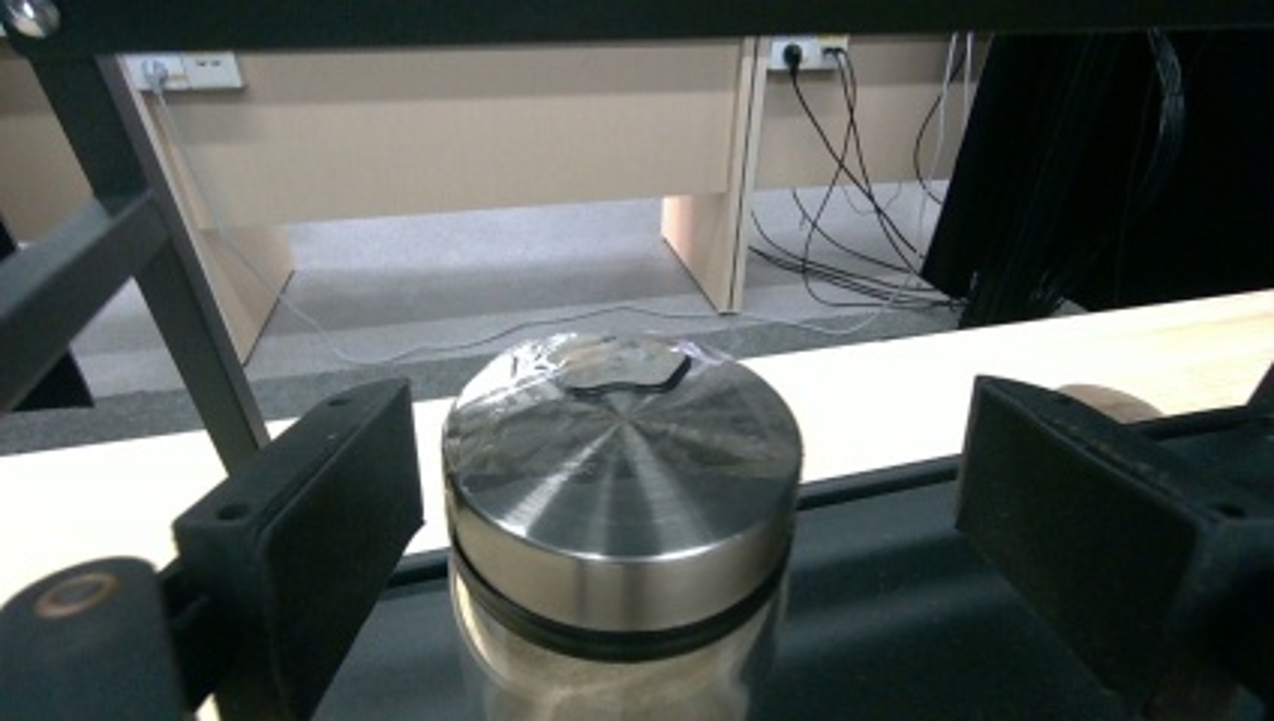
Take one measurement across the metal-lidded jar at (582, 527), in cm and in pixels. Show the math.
True size ≈ 4.8 cm
Opposite edges: (449, 527), (794, 527)
Size in the image = 794 − 449 = 345 px
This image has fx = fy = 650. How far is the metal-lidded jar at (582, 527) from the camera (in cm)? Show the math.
Distance = focal length × true size / size in the image = 650 × 4.8 / 345 = 9.0 cm
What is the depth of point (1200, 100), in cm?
101.7
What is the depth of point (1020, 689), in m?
0.18
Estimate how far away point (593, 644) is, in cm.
8.6
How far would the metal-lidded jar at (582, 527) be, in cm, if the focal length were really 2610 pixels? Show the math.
Distance = focal length × true size / size in the image = 2610 × 4.8 / 345 = 36.3 cm
